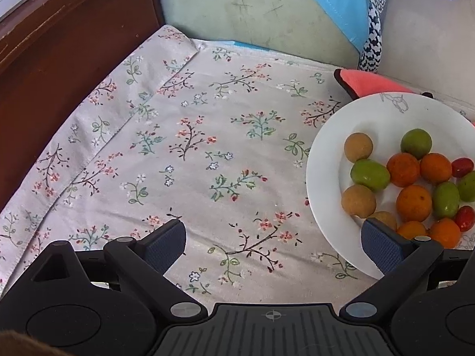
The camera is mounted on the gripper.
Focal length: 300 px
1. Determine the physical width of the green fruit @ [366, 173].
0.024m, roughly.
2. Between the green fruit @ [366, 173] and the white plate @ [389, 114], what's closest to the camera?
It's the green fruit.
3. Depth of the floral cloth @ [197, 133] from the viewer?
About 0.324m.
